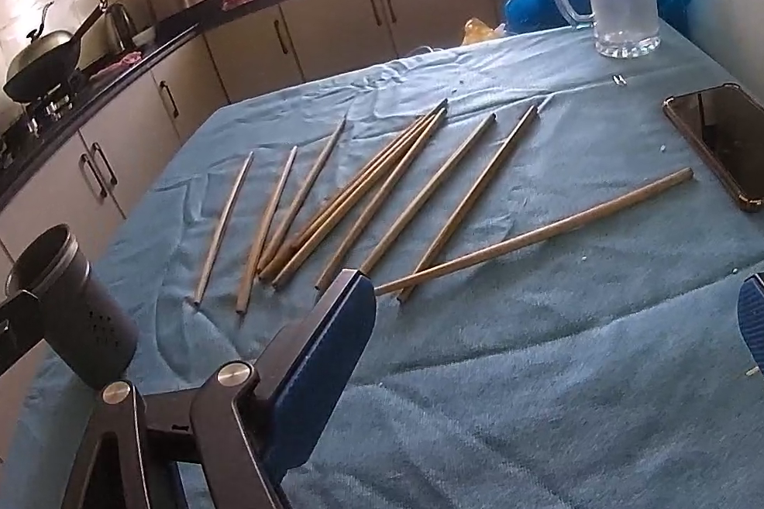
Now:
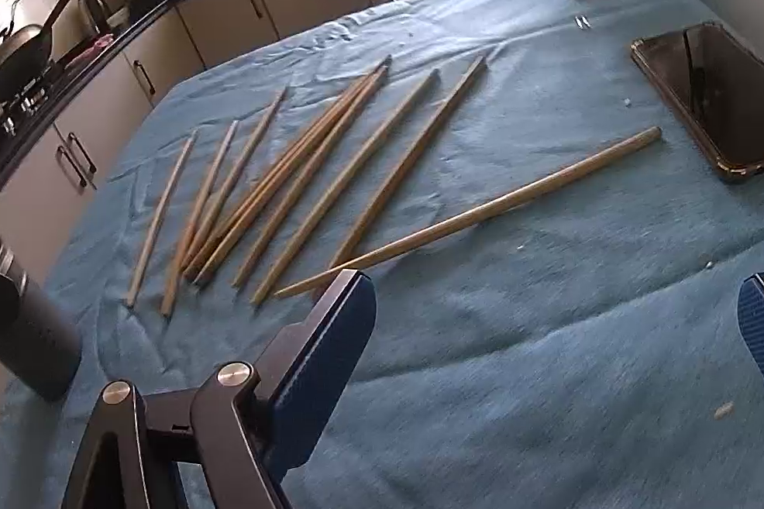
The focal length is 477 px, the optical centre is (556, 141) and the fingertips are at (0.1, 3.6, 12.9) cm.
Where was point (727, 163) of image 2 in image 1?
[746, 196]
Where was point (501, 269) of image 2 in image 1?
[569, 274]
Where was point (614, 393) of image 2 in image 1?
[669, 361]
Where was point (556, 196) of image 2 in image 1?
[609, 220]
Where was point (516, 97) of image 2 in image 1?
[566, 141]
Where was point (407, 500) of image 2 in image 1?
[500, 453]
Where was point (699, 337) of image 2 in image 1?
[728, 321]
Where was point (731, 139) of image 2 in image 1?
[748, 178]
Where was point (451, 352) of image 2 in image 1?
[531, 337]
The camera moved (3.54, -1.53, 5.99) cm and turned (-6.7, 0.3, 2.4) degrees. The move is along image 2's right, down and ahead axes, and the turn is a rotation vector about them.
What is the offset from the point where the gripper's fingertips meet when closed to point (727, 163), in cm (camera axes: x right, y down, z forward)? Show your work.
Match in image 1: (746, 196)
Lens distortion: too large to triangulate
Depth by eye ≈ 24.1 cm
Right of the camera ≈ 9.1 cm
Down from the camera ≈ 1.2 cm
Offset = (right, down, depth) - fingertips = (9.1, 1.2, 24.1) - (0.1, 3.6, 12.9) = (9.0, -2.4, 11.2) cm
Between the fingers? no
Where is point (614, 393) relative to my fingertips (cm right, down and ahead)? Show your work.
Match in image 1: (669, 361)
Lens distortion: large, but it mostly cancels out here
Without the rotation = (669, 361) rotated by (6.7, -0.3, -2.4) degrees = (669, 292)
Shift in y = 292 - 393 = -101 px
Pixels from centre = 292 - 141 = 151 px
Depth = (focal length · move down - pixels from centre · move ahead) / shift = (477 · (-1.53) - 151 · 5.99) / (-101) = (-729.81 - 904.49) / (-101) = -1634.3 / (-101) = 16.2 cm
Right of the camera ≈ 2.2 cm
Down from the camera ≈ 9.6 cm
Offset = (right, down, depth) - fingertips = (2.2, 9.6, 16.2) - (0.1, 3.6, 12.9) = (2.1, 6.0, 3.3) cm
Between the fingers? no
